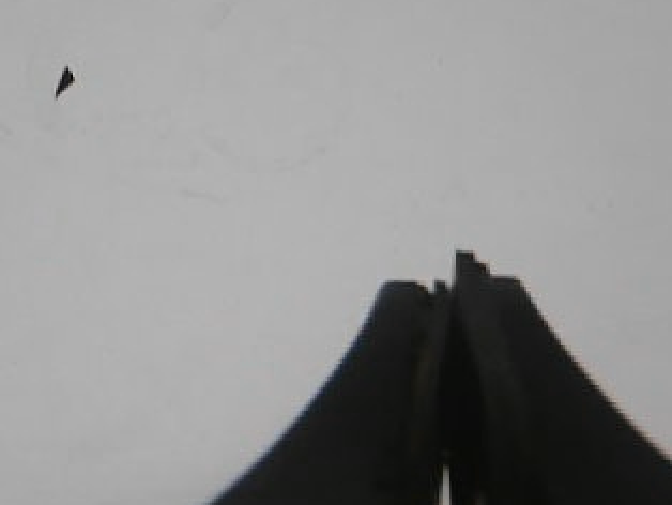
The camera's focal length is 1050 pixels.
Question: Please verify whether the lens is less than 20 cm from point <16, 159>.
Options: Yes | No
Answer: No

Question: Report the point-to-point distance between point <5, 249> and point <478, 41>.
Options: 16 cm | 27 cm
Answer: 16 cm

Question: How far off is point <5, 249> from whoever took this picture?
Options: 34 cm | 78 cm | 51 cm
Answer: 34 cm

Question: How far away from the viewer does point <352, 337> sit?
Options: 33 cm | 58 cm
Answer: 33 cm

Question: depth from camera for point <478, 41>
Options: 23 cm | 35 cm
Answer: 35 cm

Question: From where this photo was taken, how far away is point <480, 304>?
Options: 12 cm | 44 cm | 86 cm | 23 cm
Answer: 12 cm

